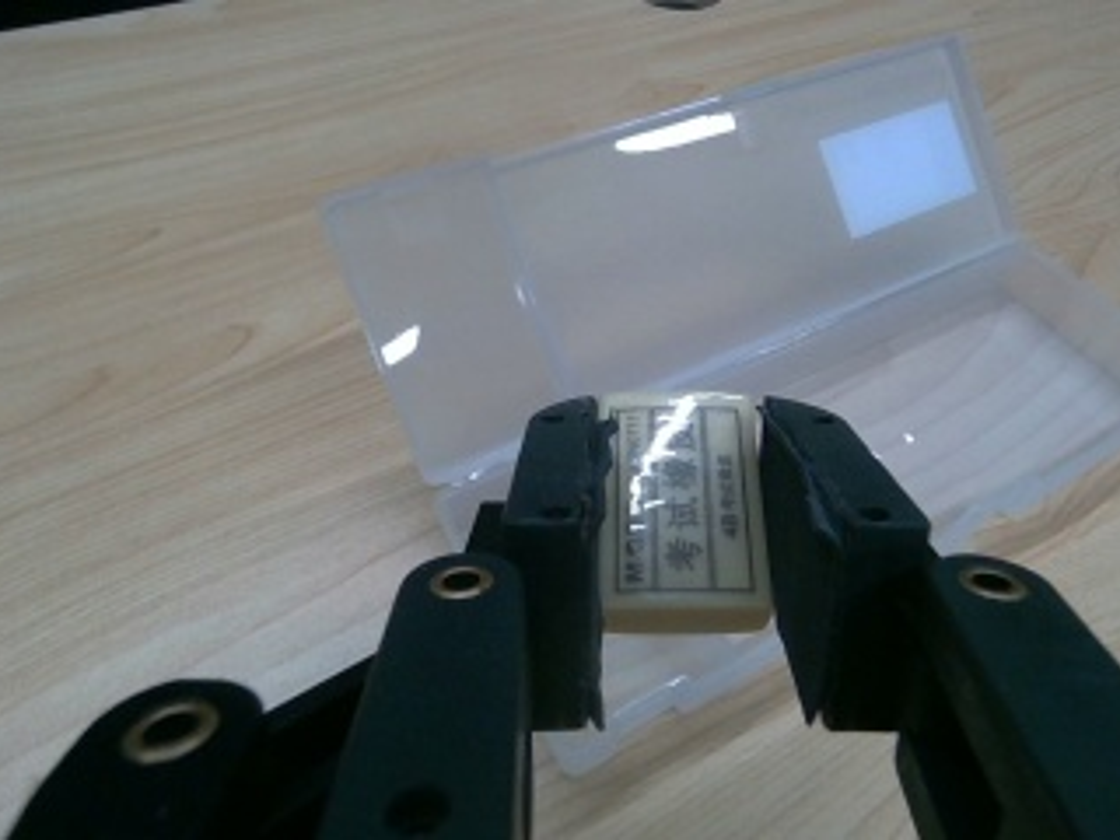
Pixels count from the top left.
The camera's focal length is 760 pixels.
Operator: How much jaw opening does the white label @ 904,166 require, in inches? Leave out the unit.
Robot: 1.3
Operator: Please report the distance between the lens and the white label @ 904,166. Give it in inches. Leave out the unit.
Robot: 9.6
